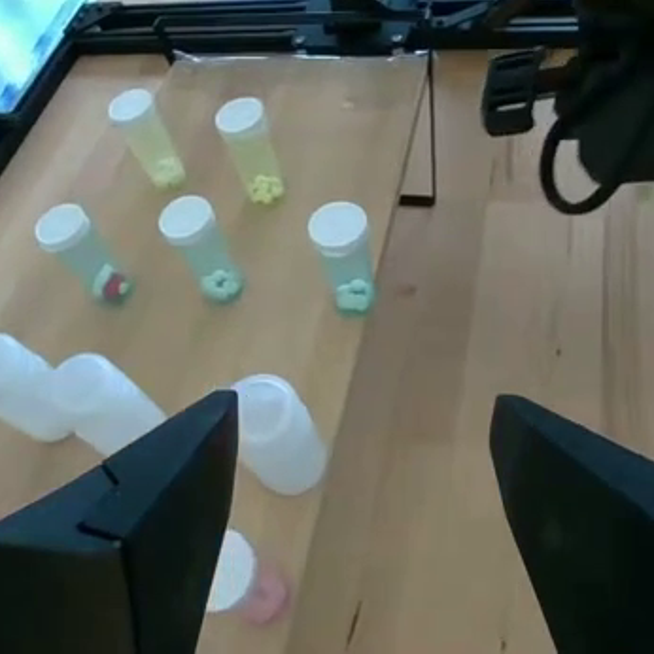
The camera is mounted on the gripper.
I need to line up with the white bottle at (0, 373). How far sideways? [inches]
5.8 inches left to line up with the white bottle at (0, 373).

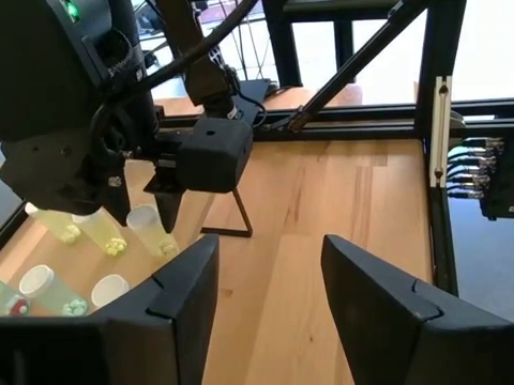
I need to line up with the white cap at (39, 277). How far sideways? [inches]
6.9 inches left to line up with the white cap at (39, 277).

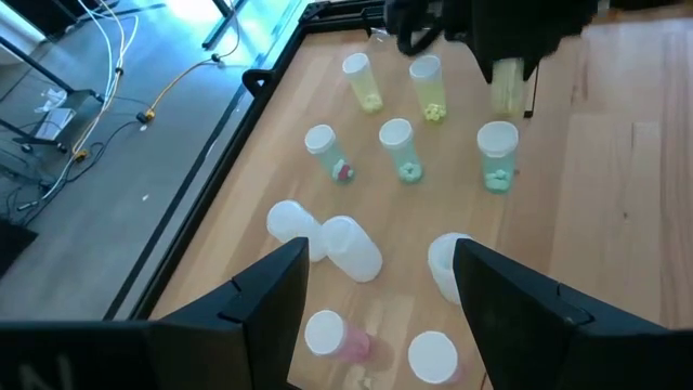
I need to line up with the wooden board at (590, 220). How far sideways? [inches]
10.1 inches right to line up with the wooden board.

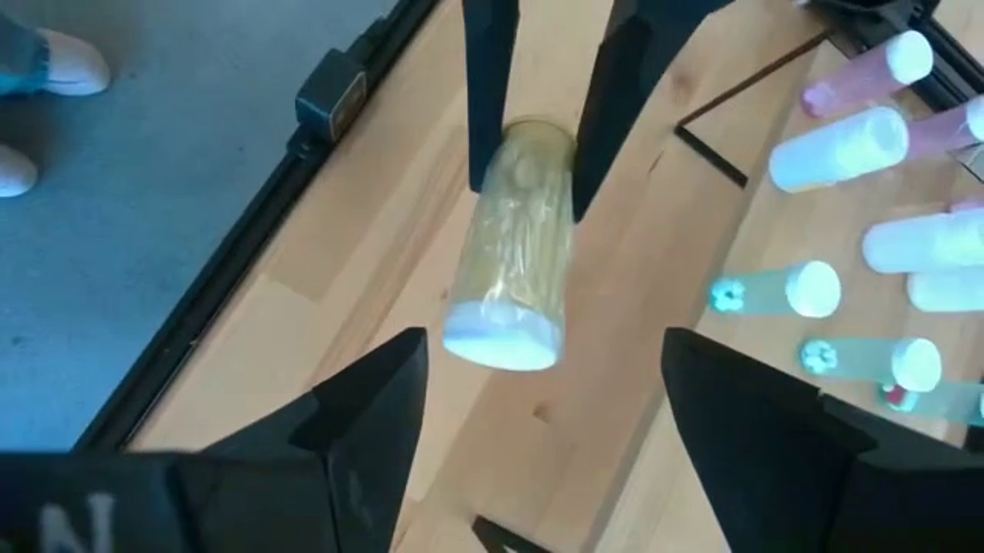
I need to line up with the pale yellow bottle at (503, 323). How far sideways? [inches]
0.3 inches left to line up with the pale yellow bottle.

